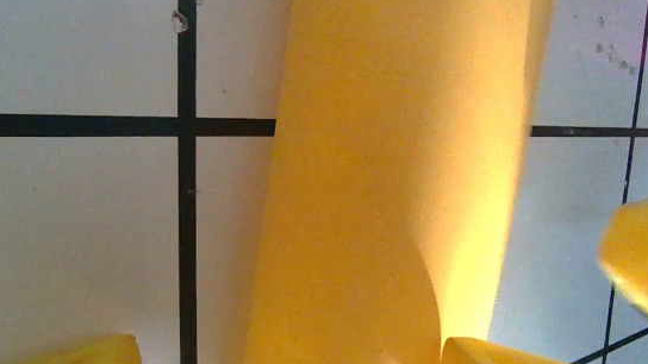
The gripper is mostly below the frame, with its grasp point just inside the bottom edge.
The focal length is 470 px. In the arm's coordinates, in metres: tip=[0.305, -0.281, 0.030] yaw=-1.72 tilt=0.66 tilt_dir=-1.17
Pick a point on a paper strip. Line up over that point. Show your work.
Paper strip: pixel (404, 137)
Spot straight below the gripper: (239, 321)
Offset right in the picture ≈ 0.018 m
Offset up in the picture ≈ 0.044 m
Picture right, in the arm's axes = (cos(yaw), sin(yaw)) = (cos(-1.72), sin(-1.72)) = (-0.149, -0.989)
Picture up, in the arm's axes = (-sin(yaw), cos(yaw)) = (0.989, -0.149)
Move = offset right · picture right + offset up · picture up = 0.018 · (-0.149, -0.989) + 0.044 · (0.989, -0.149) = (0.041, -0.024) m
Target = tip + move = (0.305, -0.281) + (0.041, -0.024) = (0.346, -0.305) m
Distance to move = √(0.041² + (-0.024)²) = 0.048 m
Already lined up (within 0.02 m)? 0.048 ≥ 0.02, so no
